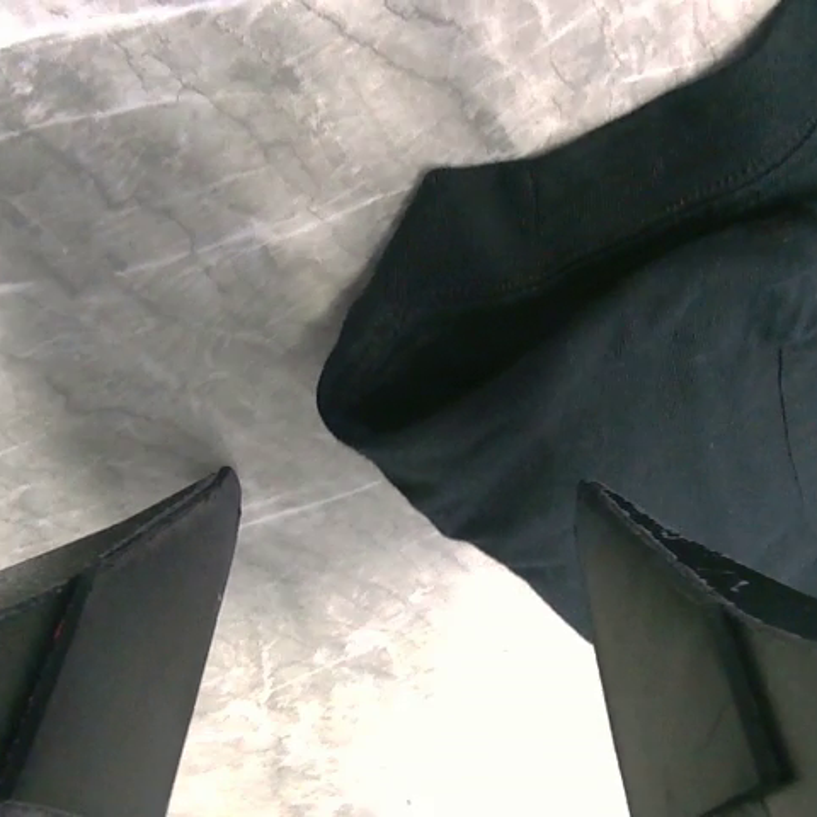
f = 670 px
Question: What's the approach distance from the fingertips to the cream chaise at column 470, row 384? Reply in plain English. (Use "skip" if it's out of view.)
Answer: skip

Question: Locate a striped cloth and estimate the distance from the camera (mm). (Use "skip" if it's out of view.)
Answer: skip

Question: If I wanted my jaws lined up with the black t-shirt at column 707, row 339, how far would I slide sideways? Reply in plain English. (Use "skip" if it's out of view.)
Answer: Maybe 76 mm to the right.

